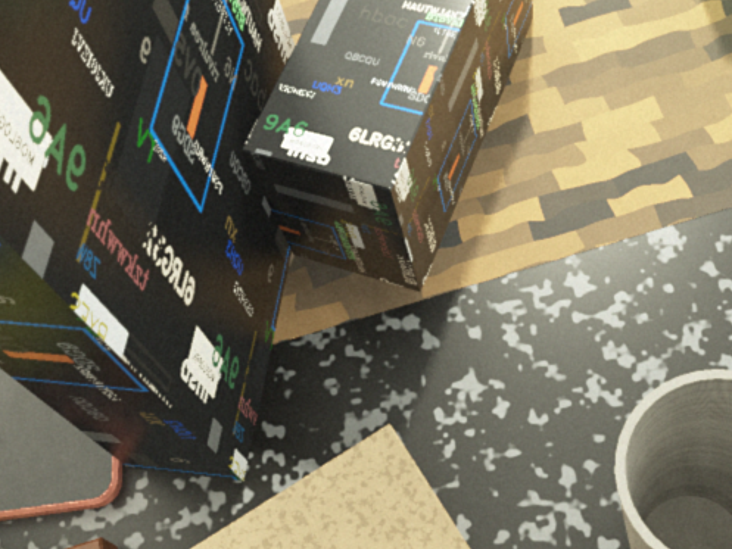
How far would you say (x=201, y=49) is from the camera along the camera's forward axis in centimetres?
38.5

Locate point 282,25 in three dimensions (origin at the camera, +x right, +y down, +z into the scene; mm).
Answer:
(-36, -107, 472)

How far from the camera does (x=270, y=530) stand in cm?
41.9

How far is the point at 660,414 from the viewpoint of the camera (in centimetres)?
35.1

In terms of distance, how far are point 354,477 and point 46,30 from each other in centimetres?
21.4

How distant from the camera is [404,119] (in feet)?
1.386

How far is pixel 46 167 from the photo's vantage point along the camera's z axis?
288 mm

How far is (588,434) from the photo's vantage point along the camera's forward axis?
17.65 inches

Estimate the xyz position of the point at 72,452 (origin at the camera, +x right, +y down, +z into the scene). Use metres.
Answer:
(-0.127, 0.077, 0.475)

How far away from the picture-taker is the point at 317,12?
1.488 ft

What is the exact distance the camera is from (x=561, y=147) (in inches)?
20.11

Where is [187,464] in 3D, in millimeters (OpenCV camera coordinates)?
(-74, 79, 452)

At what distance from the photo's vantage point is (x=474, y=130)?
50.0 centimetres
